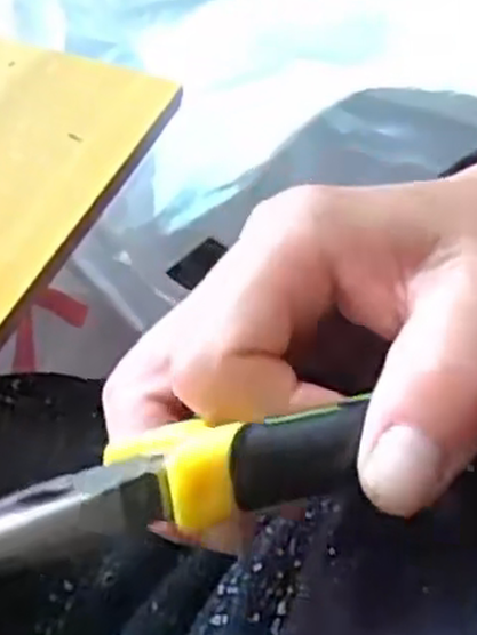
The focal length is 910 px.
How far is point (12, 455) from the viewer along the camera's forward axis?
436 mm

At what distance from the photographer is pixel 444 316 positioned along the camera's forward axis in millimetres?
192

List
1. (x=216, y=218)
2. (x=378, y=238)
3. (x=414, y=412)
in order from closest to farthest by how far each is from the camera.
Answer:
(x=414, y=412) < (x=378, y=238) < (x=216, y=218)

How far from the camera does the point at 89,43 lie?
2.107 ft

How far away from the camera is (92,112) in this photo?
0.454 metres

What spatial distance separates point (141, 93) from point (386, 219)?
293 mm

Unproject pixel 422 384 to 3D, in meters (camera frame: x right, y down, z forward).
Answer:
(0.036, 0.013, 0.183)

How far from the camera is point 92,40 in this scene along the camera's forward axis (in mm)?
640

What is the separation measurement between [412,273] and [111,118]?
281 mm

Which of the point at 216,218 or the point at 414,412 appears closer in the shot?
the point at 414,412

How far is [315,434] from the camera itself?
18.7 centimetres

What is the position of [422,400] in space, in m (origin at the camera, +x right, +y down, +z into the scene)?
(0.035, 0.016, 0.182)

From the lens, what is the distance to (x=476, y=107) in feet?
1.609

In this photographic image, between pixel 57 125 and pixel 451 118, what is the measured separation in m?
0.213

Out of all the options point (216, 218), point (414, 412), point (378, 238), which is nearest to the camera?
point (414, 412)

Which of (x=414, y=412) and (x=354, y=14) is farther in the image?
(x=354, y=14)

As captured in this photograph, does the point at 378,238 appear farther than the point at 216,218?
No

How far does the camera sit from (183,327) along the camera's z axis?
0.722 ft

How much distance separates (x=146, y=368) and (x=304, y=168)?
327 millimetres

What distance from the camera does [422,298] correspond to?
0.650ft

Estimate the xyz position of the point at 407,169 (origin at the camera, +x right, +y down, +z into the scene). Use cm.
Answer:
(9.7, -8.5, 52.4)

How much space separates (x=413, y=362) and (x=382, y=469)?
0.022 meters

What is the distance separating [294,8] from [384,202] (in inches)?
17.15
